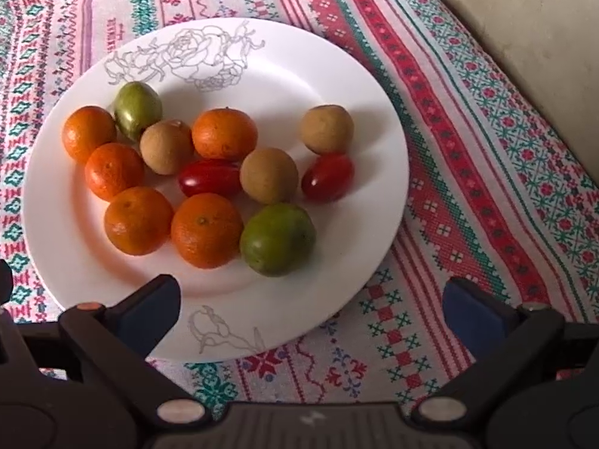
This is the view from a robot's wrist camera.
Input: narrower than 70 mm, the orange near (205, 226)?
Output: Yes.
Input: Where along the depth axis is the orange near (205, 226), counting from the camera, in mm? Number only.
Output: 188
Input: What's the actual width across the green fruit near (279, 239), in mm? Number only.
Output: 33
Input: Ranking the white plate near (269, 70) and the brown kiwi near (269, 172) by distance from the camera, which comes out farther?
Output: white plate
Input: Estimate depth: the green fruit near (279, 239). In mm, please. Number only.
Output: 183
